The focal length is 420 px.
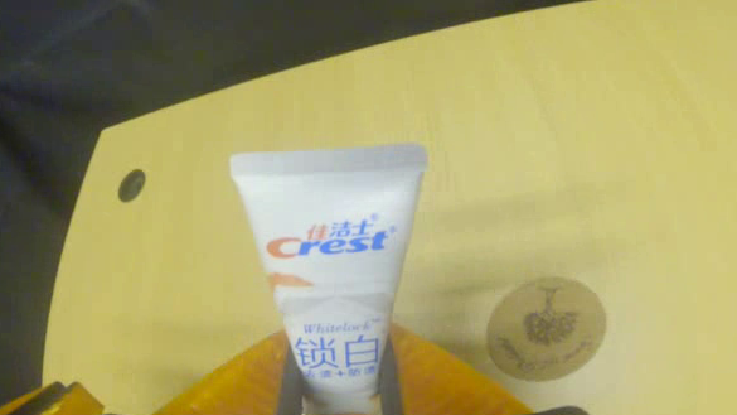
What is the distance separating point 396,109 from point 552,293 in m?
0.26

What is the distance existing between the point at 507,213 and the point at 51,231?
1.12 metres

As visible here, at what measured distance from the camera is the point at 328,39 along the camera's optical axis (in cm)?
56.8

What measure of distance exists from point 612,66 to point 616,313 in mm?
285

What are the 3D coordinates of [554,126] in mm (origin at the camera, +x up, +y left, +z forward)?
(82, -176, 355)

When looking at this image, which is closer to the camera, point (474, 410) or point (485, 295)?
point (474, 410)

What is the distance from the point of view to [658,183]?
0.960ft

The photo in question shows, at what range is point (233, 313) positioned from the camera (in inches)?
14.40

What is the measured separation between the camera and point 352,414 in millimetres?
135

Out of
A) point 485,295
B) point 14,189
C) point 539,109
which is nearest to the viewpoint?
point 485,295

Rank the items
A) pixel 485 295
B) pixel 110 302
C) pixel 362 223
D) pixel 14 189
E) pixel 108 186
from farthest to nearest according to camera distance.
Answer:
pixel 14 189 → pixel 108 186 → pixel 110 302 → pixel 485 295 → pixel 362 223

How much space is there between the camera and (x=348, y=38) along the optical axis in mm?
565

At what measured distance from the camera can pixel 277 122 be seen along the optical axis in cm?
47.9

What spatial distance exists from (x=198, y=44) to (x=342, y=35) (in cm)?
23.3

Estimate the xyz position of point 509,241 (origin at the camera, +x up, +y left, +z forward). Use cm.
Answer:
(-3.1, -11.3, 31.9)

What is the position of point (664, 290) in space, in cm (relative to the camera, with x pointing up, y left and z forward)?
(-7.6, -22.9, 25.3)

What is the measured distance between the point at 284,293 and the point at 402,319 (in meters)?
0.24

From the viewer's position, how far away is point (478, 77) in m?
0.41

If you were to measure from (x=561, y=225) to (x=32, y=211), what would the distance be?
3.750 feet

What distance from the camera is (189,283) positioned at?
403mm

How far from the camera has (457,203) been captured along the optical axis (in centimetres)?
35.0

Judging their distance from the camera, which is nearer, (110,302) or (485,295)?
(485,295)

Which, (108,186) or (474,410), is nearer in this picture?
(474,410)
